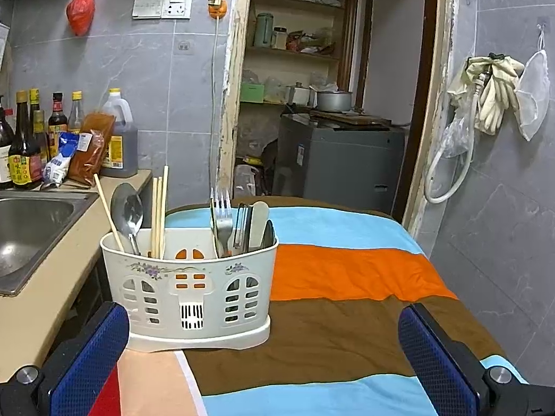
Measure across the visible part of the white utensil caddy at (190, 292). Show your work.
Physical span ~ 13.7 cm
Edge pixels: (188, 228), (192, 348)
Apparent span = sqrt((192 - 188)**2 + (348 - 228)**2) = 120 px
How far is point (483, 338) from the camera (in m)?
0.380
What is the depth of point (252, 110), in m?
2.199
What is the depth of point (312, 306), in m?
0.442
